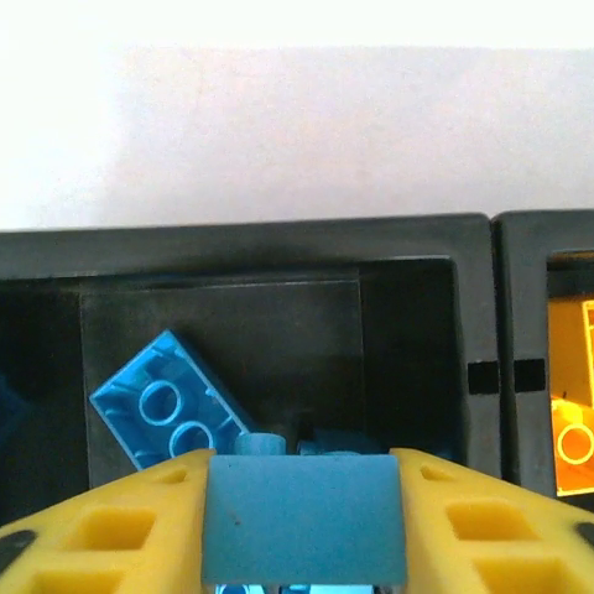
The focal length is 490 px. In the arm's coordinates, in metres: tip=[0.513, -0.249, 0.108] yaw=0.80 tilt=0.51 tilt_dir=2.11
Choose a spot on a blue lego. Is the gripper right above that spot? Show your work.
Blue lego: pixel (305, 517)
Going straight down, the gripper lands at: (304, 477)
Offset right in the picture ≈ -0.002 m
Offset up in the picture ≈ -0.001 m
Picture right, in the arm's axes = (cos(yaw), sin(yaw)) = (cos(0.80), sin(0.80)) = (0.697, 0.717)
Picture up, in the arm's axes = (-sin(yaw), cos(yaw)) = (-0.717, 0.697)
Move = offset right × picture right + offset up × picture up = -0.002 × (0.697, 0.717) + (-0.001) × (-0.717, 0.697) = (-0.001, -0.002) m
Target = tip + move = (0.513, -0.249) + (-0.001, -0.002) = (0.512, -0.251) m
Length of the move = √((-0.001)² + (-0.002)²) = 0.002 m
Lined up (within 0.02 m)? 0.002 < 0.02, so yes
